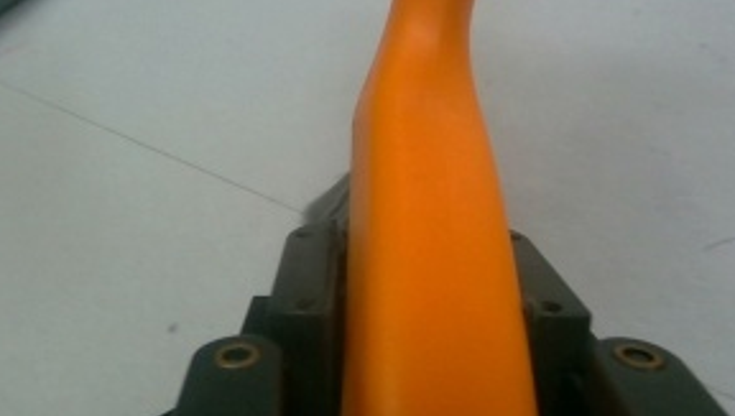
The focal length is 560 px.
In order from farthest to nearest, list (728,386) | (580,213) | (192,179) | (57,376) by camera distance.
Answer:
(192,179), (57,376), (580,213), (728,386)

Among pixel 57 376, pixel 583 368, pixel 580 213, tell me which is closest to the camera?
pixel 583 368

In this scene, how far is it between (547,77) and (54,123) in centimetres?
19.4

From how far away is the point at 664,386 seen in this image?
0.212 feet

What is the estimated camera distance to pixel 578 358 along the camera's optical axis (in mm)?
76

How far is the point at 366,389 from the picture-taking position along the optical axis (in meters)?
0.07

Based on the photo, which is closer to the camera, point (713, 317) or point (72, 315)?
point (713, 317)

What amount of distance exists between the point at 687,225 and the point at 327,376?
9.9 centimetres

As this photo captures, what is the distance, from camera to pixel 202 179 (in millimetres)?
186

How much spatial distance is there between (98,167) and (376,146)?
0.15 m

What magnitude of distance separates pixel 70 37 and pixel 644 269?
26.3cm

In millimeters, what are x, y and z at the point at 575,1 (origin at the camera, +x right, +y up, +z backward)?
(65, 64, -177)

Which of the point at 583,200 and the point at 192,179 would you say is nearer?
the point at 583,200

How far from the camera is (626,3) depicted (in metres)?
0.17

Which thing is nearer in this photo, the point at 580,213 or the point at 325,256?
the point at 325,256

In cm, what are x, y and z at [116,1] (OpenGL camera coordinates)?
(-12.0, 9.9, -26.6)

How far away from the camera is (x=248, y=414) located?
0.06 m

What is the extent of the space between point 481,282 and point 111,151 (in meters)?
0.18

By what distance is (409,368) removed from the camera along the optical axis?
0.224 ft

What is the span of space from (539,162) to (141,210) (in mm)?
129

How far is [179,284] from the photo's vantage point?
166 mm

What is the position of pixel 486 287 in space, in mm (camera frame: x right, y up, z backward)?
(16, -11, -76)

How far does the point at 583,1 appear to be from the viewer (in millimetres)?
176
